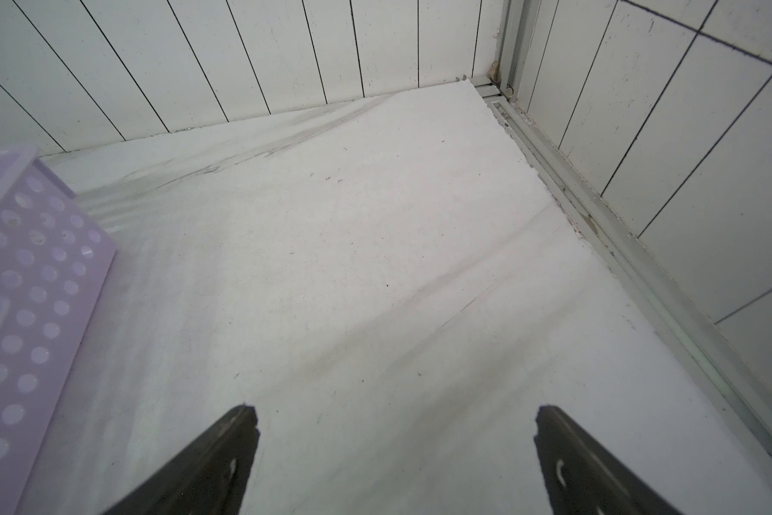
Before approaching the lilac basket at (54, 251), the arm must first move 0.217 m to the left and 0.009 m up.
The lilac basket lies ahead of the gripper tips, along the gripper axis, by 0.100 m.
